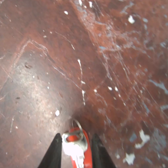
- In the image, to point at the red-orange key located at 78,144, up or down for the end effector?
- Going by the hand-eye camera, the hand must shift toward the red-orange key located at 78,144 down.
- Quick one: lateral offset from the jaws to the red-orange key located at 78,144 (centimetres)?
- The lateral shift required before the jaws line up with the red-orange key located at 78,144 is 0.4 cm right.
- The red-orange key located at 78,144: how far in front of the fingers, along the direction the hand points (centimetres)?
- The forward offset of the red-orange key located at 78,144 from the gripper's fingertips along the gripper's axis is 0.5 cm.
